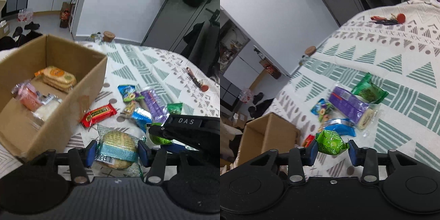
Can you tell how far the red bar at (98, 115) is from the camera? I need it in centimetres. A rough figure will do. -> 23cm
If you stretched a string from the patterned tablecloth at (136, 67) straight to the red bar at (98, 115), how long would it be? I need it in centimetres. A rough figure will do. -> 24cm
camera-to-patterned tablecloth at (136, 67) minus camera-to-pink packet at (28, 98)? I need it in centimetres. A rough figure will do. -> 21cm
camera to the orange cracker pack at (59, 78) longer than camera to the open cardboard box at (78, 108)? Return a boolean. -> true
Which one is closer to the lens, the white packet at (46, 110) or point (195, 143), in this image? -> point (195, 143)
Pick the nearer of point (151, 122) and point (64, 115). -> point (64, 115)
